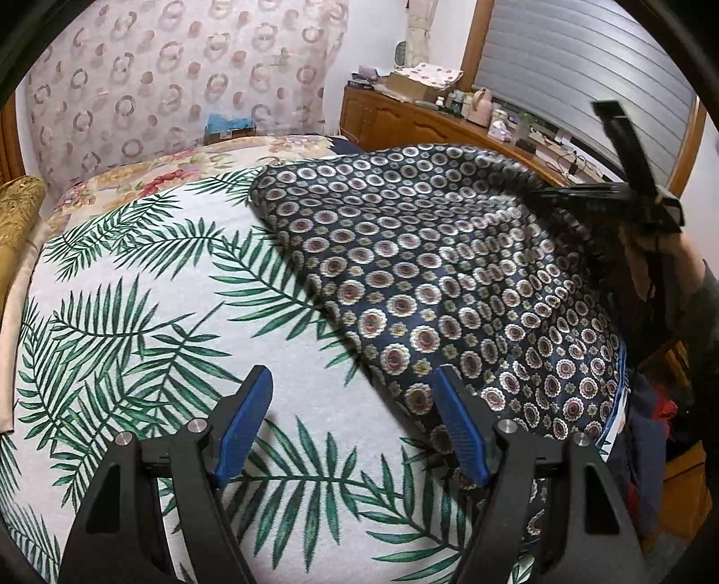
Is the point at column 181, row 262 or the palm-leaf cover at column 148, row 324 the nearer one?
palm-leaf cover at column 148, row 324

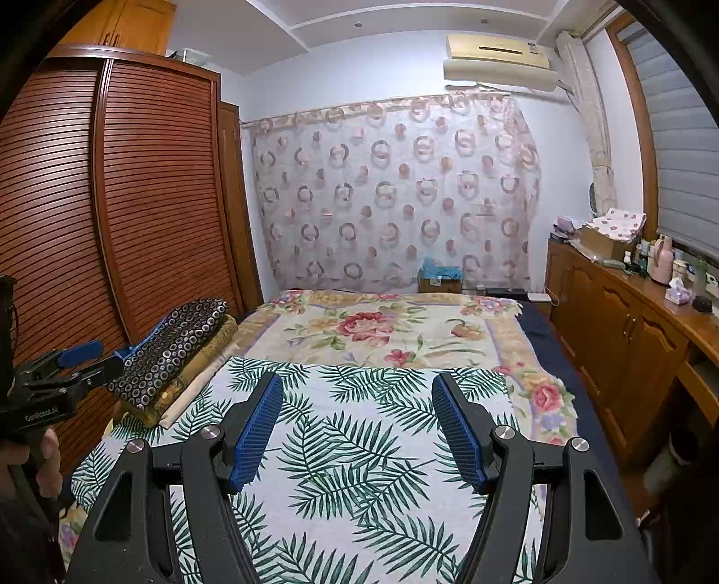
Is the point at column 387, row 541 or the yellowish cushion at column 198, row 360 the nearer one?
point at column 387, row 541

